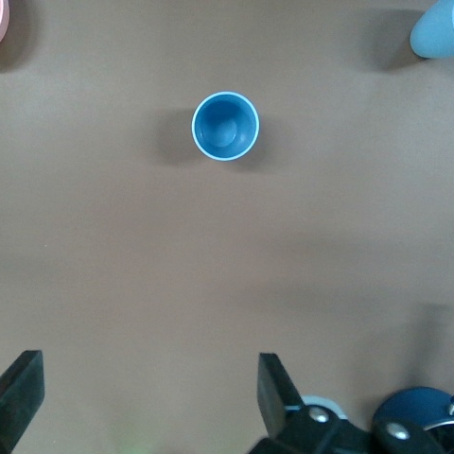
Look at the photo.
In this picture, the blue cup at column 225, row 120 is left of the gripper or right? Tell me briefly. Right, as far as I can tell.
With 840 mm more along my pointing direction, would I still be short of the blue cup at column 225, row 120? (Y/N) N.
